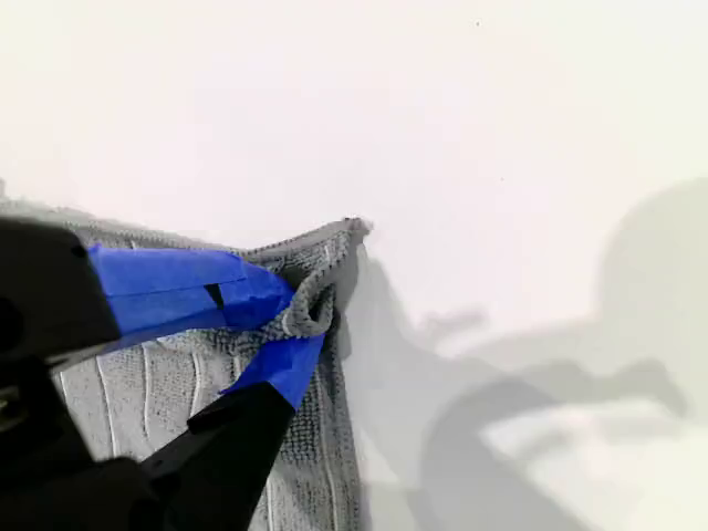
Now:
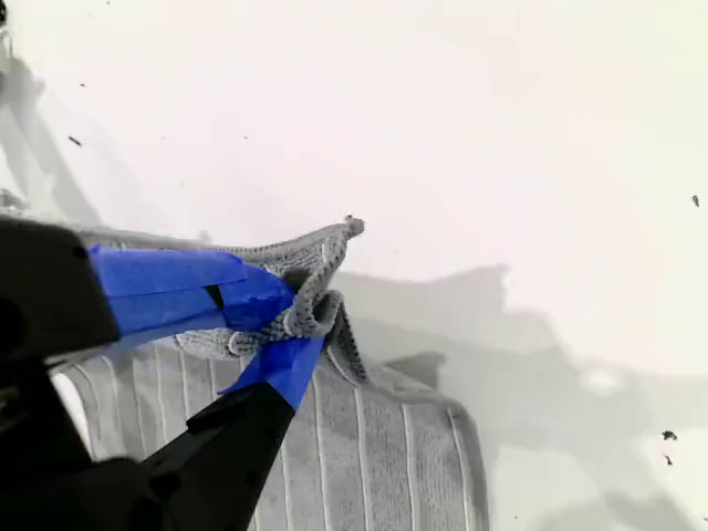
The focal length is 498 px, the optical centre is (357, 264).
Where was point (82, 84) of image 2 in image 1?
out of view
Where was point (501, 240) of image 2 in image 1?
out of view
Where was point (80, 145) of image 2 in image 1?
out of view
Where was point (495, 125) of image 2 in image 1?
out of view
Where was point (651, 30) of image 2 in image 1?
out of view
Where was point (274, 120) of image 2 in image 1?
out of view
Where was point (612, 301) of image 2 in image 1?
out of view
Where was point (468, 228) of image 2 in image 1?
out of view
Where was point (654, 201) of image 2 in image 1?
out of view
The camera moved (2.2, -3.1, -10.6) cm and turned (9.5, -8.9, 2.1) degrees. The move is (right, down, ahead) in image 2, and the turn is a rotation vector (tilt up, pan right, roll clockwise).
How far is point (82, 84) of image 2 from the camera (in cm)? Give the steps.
Match in image 1: out of view, so can't triangulate
Depth ~ 31.8 cm
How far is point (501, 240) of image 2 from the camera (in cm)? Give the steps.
Match in image 1: out of view, so can't triangulate
Depth ~ 19.5 cm
